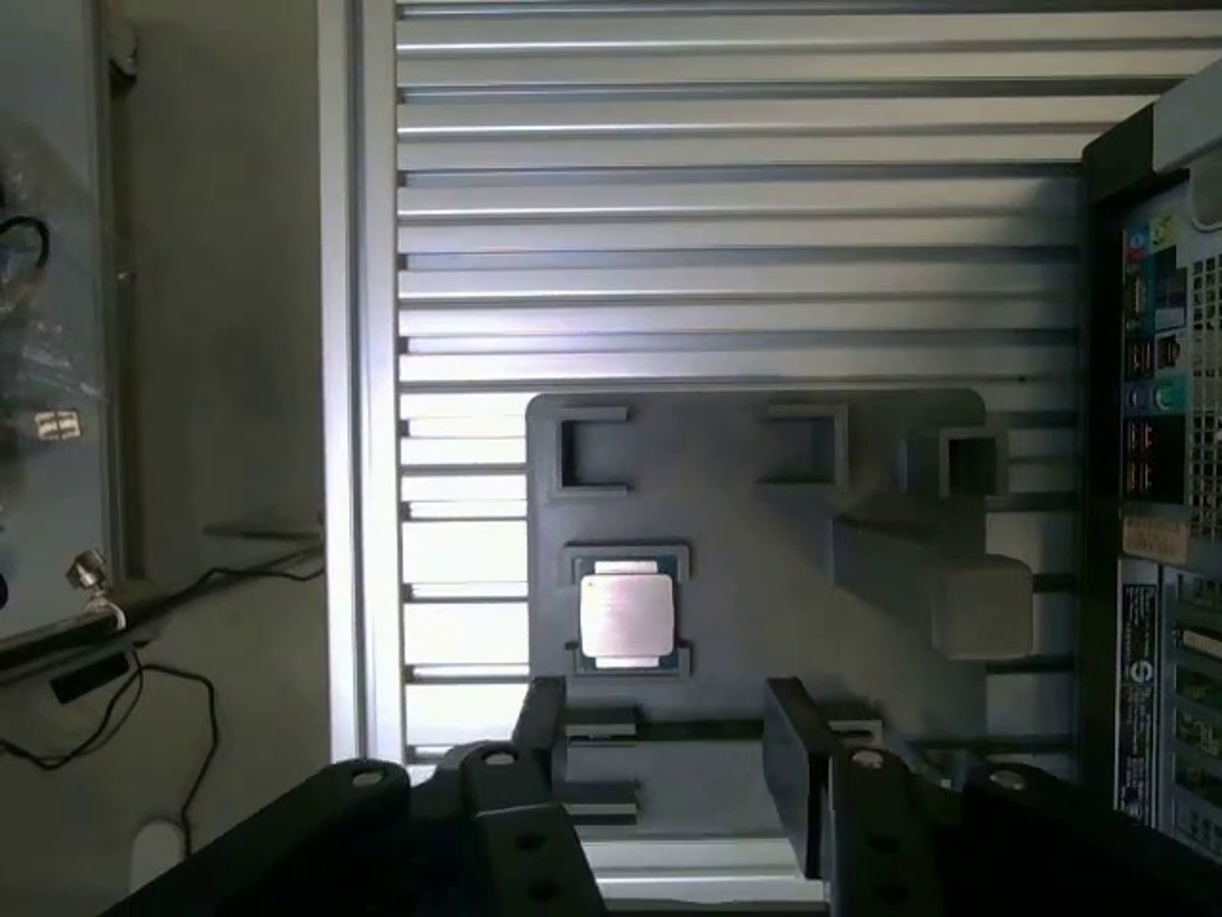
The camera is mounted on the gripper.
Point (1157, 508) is 3.7cm above the table.
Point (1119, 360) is 1.6cm above the table.
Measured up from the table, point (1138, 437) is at 2.5cm.
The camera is 35.6cm above the table.
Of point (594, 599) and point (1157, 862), point (594, 599) is lower.
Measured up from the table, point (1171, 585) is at 2.1cm.
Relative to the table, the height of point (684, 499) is 0.0cm.
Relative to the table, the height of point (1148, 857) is 27.4cm.
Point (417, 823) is 26.2cm above the table.
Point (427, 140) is 0.0cm above the table.
